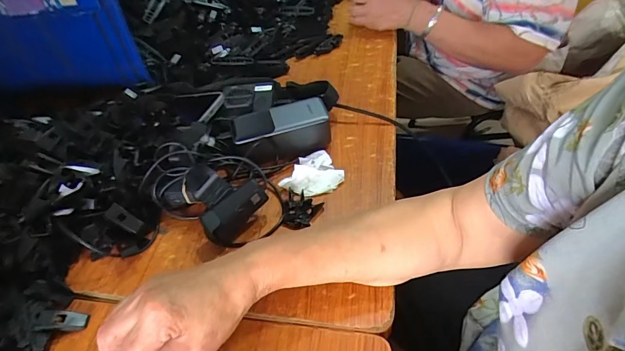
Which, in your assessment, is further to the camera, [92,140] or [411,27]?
[411,27]

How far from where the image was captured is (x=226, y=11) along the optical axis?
73.8 cm

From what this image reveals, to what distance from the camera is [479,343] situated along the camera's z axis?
1.358 ft

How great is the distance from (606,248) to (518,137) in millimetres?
905

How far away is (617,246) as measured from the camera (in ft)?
0.662

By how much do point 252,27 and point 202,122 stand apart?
0.363 m

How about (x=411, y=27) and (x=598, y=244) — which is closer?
(x=598, y=244)

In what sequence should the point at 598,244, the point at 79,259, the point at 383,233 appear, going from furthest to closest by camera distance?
the point at 79,259 > the point at 383,233 > the point at 598,244

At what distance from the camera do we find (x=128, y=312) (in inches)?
11.55

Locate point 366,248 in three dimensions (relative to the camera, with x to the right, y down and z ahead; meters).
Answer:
(0.049, 0.067, 0.342)

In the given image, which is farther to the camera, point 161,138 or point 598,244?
point 161,138

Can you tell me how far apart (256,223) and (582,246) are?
309mm

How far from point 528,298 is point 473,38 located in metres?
0.614

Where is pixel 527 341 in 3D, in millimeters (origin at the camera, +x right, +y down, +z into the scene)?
(143, 111, 251)

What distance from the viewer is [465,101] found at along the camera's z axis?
100.9cm

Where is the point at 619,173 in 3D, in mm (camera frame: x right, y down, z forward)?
(169, -1, 207)

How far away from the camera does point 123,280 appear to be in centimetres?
39.7

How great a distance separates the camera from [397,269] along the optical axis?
347 mm

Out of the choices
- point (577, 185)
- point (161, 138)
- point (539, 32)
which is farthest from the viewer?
point (539, 32)

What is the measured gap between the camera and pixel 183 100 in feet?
1.893

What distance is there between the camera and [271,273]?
1.054ft

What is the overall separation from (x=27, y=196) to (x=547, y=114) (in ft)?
3.005

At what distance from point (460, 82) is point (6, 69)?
93.4 centimetres
